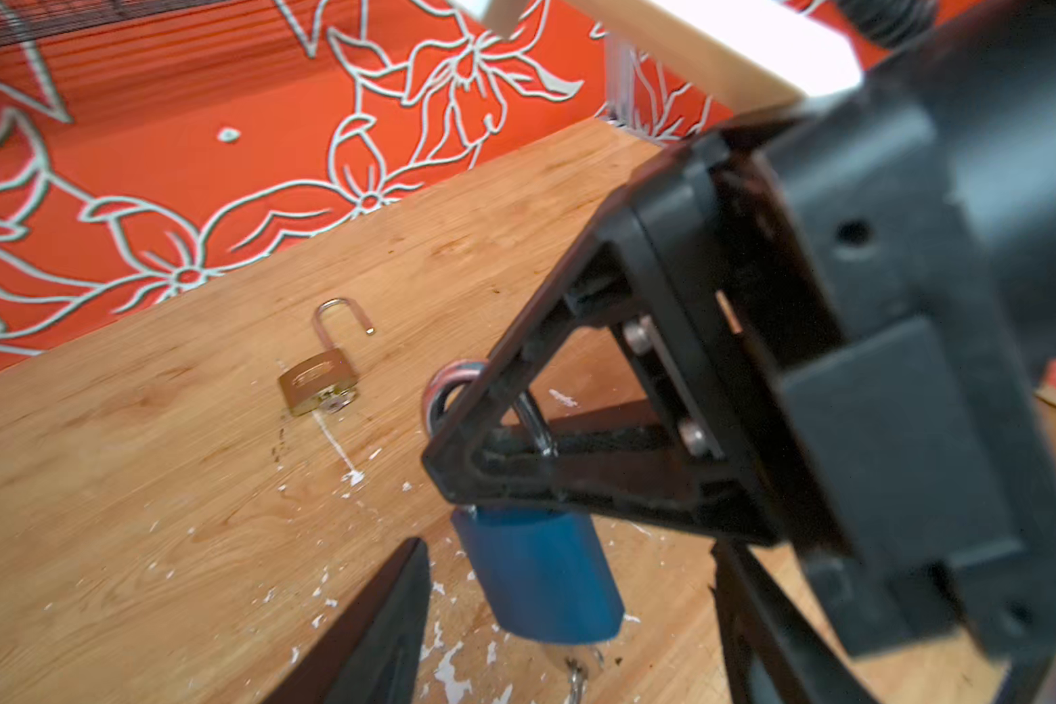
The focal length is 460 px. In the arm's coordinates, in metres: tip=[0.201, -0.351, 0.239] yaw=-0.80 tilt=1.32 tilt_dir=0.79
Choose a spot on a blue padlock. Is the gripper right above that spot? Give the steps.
Blue padlock: at (539, 577)
Going straight down, the gripper lands at: (573, 632)
Error right in the image ~ -0.008 m
Error up in the image ~ 0.009 m
Image right, in the arm's axes = (cos(yaw), sin(yaw)) = (cos(-0.80), sin(-0.80)) = (0.697, -0.717)
Image up, in the arm's axes = (-sin(yaw), cos(yaw)) = (0.717, 0.697)
Move = error right * image right + error up * image up = -0.008 * (0.697, -0.717) + 0.009 * (0.717, 0.697) = (0.001, 0.012) m
Target = tip + move = (0.201, -0.351) + (0.001, 0.012) = (0.202, -0.339) m
Distance to move = sqrt(0.001**2 + 0.012**2) = 0.012 m
Lined up (within 0.02 m)? 0.012 < 0.02, so yes
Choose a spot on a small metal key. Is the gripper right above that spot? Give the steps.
Small metal key: at (573, 677)
Going straight down, the gripper lands at: (573, 632)
Error right in the image ~ -0.007 m
Error up in the image ~ 0.027 m, ignoring height (the point only appears below the landing spot because of the viewpoint)
Image right, in the arm's axes = (cos(yaw), sin(yaw)) = (cos(-0.80), sin(-0.80)) = (0.697, -0.717)
Image up, in the arm's axes = (-sin(yaw), cos(yaw)) = (0.717, 0.697)
Move = error right * image right + error up * image up = -0.007 * (0.697, -0.717) + 0.027 * (0.717, 0.697) = (0.014, 0.024) m
Target = tip + move = (0.201, -0.351) + (0.014, 0.024) = (0.215, -0.327) m
Distance to move = sqrt(0.014**2 + 0.024**2) = 0.028 m
Lined up (within 0.02 m)? 0.028 >= 0.02, so no
